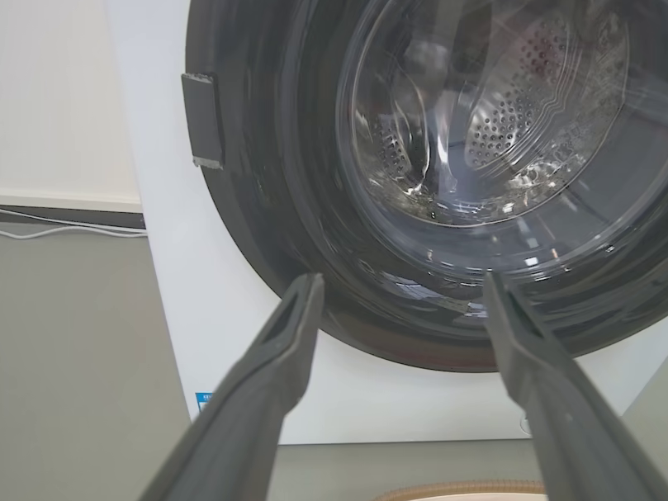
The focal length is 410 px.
The distance from the camera to pixel (100, 251) exceeds that to pixel (568, 238) by 24 inches.
Pixel (330, 182) sits 13 inches from the camera.
Relative to the camera, pixel (524, 134) sits at a depth of 13 inches.
Relative to the camera, pixel (561, 234) sits at a depth of 14 inches.
In the depth comparison of pixel (250, 151) and pixel (534, 218), the closer one is pixel (250, 151).
